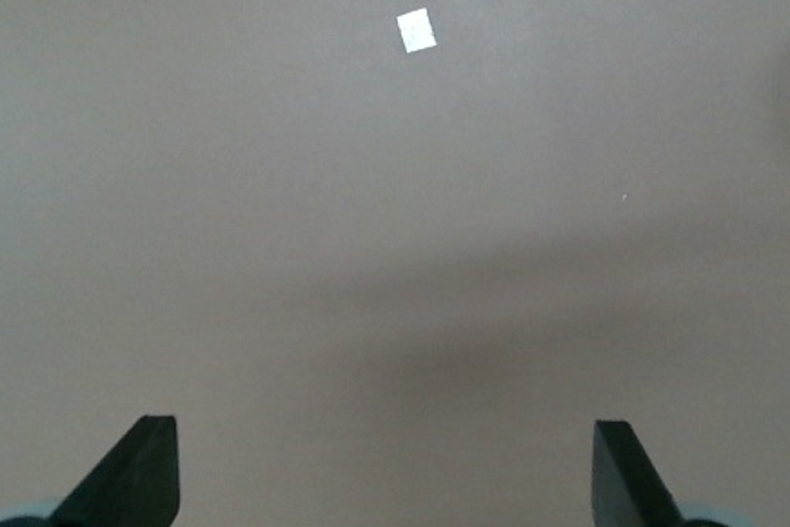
Teleop check — nudging the hand 27 centimeters forward, would it still be short of the small white scrap @ (x=416, y=31)?
(1) No
(2) Yes
2

